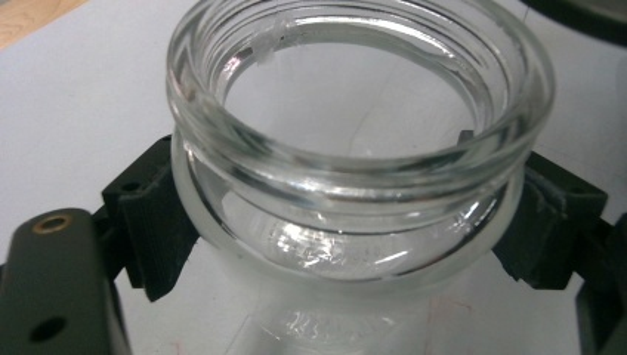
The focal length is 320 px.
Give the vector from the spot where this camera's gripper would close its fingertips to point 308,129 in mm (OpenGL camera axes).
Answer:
(-9, 30, -122)

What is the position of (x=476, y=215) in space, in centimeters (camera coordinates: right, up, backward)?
(4.0, -0.9, -7.9)

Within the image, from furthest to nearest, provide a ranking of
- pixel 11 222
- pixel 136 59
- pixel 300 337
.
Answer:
pixel 136 59 → pixel 11 222 → pixel 300 337

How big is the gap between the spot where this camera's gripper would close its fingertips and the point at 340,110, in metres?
0.139

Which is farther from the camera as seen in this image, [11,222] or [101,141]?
[101,141]

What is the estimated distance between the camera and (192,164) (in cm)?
8.4

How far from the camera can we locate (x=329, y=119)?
0.234m

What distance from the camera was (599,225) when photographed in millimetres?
73

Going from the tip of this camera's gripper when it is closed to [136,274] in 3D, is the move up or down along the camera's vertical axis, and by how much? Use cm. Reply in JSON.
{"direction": "down", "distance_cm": 2.8}

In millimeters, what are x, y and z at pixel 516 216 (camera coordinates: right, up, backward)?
(52, -10, -82)

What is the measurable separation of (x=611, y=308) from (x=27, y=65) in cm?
37.6

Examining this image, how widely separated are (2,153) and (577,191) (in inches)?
12.26

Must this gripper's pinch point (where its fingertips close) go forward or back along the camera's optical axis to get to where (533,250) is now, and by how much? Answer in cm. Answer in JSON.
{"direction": "back", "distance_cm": 3.0}

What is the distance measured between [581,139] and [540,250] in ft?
0.811

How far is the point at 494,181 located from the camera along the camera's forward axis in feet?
0.257

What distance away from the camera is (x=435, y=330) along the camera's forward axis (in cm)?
17.5

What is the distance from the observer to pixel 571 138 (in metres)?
0.256

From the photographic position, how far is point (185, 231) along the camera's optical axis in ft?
0.286

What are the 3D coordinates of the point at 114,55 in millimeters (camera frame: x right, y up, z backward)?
(-172, 106, -275)

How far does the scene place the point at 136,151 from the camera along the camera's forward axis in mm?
225

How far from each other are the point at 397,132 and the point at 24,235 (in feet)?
0.685

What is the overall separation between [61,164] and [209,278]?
0.441ft

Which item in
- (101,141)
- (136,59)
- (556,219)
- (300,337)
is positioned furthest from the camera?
(136,59)

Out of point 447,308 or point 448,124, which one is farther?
point 448,124

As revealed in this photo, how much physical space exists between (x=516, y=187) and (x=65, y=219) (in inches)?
4.10

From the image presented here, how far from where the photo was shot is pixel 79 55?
0.895 ft

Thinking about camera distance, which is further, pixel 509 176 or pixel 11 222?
pixel 11 222
